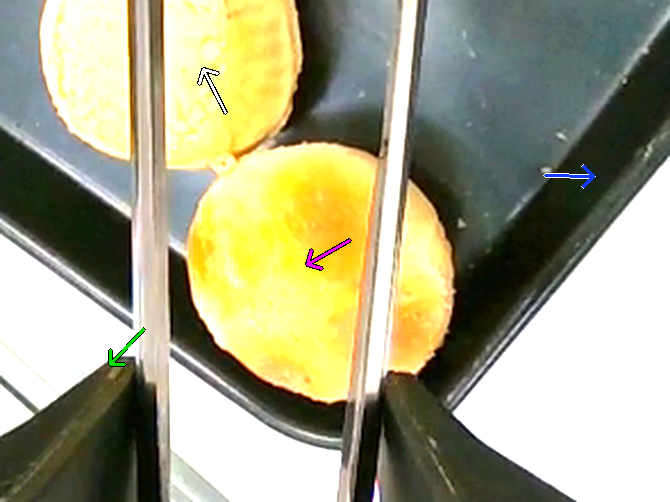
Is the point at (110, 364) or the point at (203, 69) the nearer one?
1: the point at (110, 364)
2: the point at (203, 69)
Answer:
1: the point at (110, 364)
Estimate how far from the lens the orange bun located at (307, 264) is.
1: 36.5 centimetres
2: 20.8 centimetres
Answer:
2: 20.8 centimetres
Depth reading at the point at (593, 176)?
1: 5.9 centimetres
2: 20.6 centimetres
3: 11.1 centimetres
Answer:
2: 20.6 centimetres
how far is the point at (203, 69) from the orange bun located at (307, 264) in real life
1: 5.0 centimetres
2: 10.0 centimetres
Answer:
1: 5.0 centimetres
